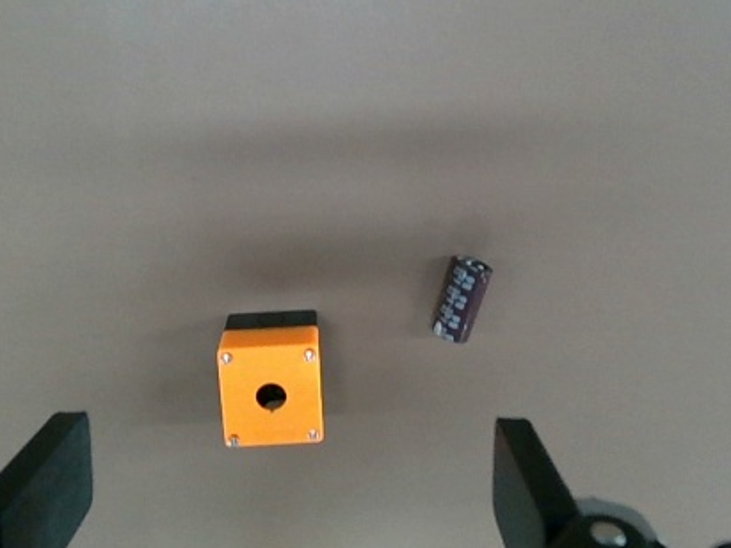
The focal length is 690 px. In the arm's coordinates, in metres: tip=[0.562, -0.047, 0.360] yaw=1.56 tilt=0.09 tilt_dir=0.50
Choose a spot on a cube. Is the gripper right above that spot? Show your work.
Cube: pixel (271, 383)
Where the gripper would land: (303, 170)
Error right in the picture ≈ -0.026 m
Error up in the picture ≈ -0.149 m
Picture right, in the arm's axes = (cos(yaw), sin(yaw)) = (cos(1.56), sin(1.56)) = (0.011, 1.000)
Picture up, in the arm's axes = (-sin(yaw), cos(yaw)) = (-1.000, 0.011)
Move = error right · picture right + error up · picture up = -0.026 · (0.011, 1.000) + (-0.149) · (-1.000, 0.011) = (0.149, -0.028) m
New position = tip + move = (0.562, -0.047) + (0.149, -0.028) = (0.711, -0.075) m
Distance to move = √(0.149² + (-0.028)²) = 0.152 m
Lined up (within 0.02 m)? 0.152 ≥ 0.02, so no
